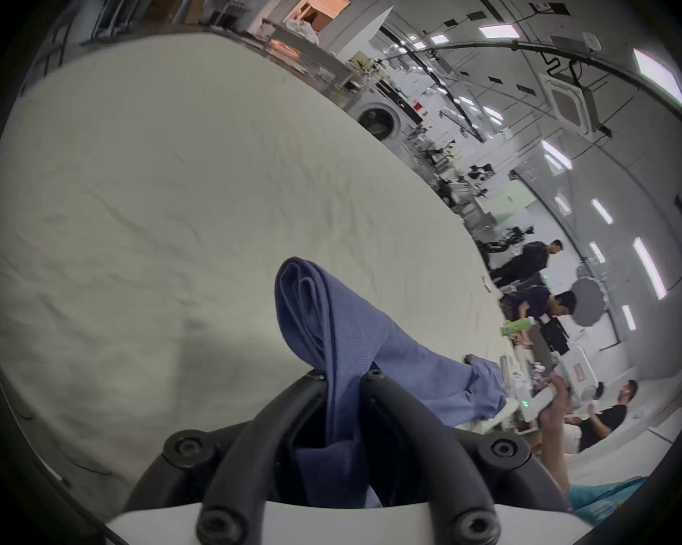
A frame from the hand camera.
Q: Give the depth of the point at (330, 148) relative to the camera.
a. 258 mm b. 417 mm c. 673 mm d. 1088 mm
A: c
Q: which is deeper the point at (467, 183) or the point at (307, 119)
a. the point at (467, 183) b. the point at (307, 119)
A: a
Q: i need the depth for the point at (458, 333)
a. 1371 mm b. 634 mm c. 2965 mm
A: b
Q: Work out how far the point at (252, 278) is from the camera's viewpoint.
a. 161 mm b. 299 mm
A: b
